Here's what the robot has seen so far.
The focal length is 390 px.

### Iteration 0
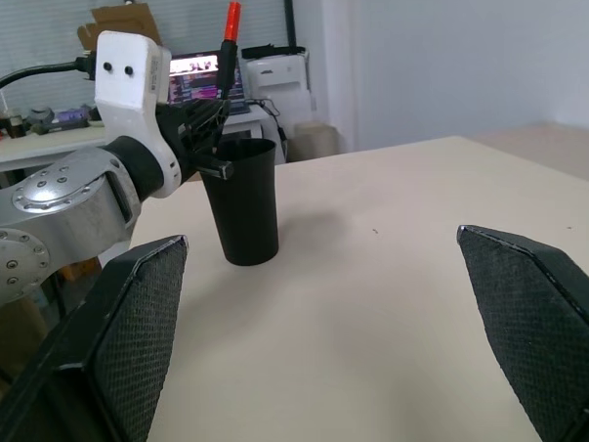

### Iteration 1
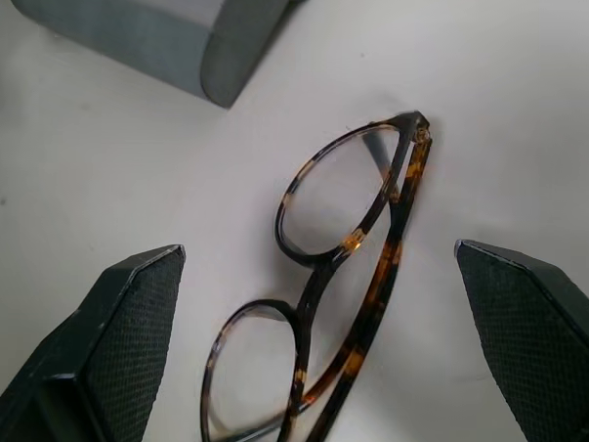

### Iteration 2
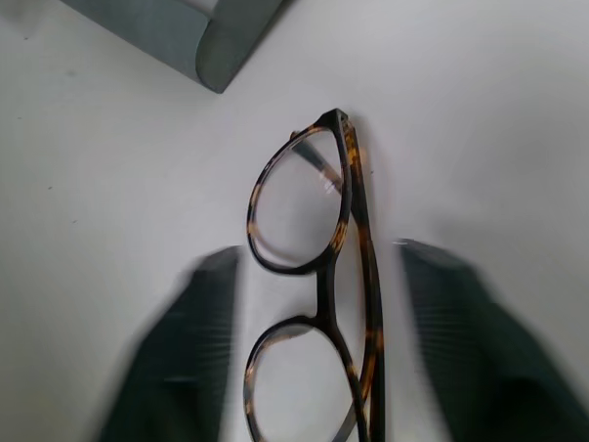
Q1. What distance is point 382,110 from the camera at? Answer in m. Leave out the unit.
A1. 0.150

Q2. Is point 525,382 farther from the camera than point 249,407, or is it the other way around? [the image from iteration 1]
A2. point 249,407

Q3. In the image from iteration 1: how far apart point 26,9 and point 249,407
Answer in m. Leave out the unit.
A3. 0.233

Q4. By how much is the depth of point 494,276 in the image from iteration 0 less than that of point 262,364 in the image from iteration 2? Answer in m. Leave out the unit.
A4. 0.050

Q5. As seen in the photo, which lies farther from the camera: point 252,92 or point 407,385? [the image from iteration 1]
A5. point 252,92

